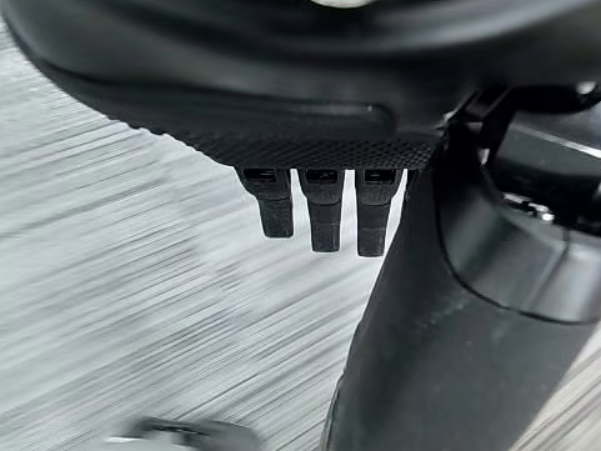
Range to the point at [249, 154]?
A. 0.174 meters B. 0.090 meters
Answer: B
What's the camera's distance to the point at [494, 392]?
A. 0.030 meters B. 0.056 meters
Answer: B
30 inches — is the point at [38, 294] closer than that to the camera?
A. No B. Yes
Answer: B
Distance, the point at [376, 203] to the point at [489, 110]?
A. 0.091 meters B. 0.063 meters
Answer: A
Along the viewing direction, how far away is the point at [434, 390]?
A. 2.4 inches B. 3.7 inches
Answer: A
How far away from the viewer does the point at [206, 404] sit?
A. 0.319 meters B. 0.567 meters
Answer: B
